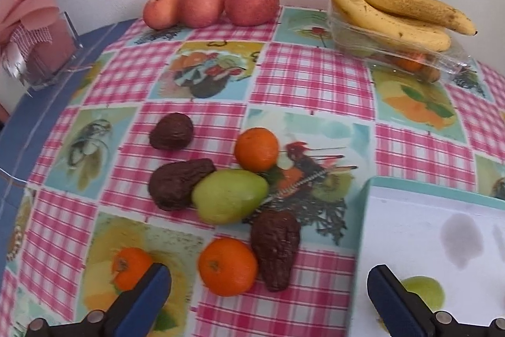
Suppose the green fruit at column 425, row 290 is centered in the frame; which way should the camera turn to center the green pear instead, left or right?
Options: right | left
left
A graduated filter darkens the photo progressively toward its bottom edge. Which of the green fruit at column 425, row 290 or the green pear gets darkened more?
Options: the green fruit | the green pear
the green fruit
If you spun the picture half a turn, which of the green fruit at column 425, row 290 or the green pear would sit lower in the frame?
Options: the green fruit | the green pear
the green pear
In the camera's view, should the gripper head right or left to get from the dark avocado to the green fruit at column 425, row 290?
Options: left | right
right
After spinning the image half a turn, is the white tray at column 460, row 195 on the left-hand side?
Options: yes | no
yes
